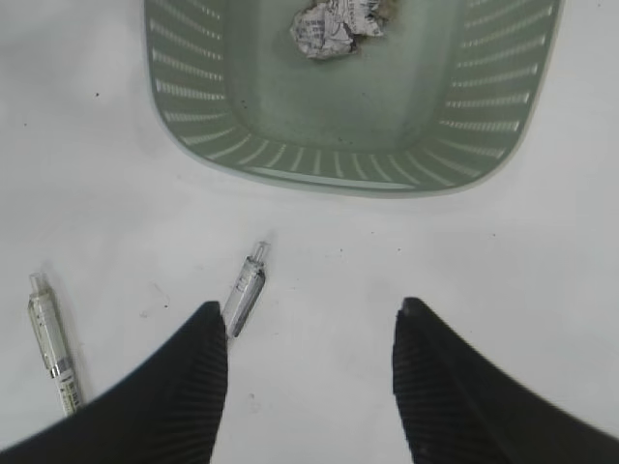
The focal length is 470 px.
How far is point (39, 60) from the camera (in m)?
0.269
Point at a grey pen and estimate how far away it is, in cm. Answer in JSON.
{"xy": [42, 304], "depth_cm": 28.1}
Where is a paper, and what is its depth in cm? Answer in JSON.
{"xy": [325, 29], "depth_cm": 24.4}
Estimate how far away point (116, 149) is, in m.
0.275
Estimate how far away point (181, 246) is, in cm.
28.3
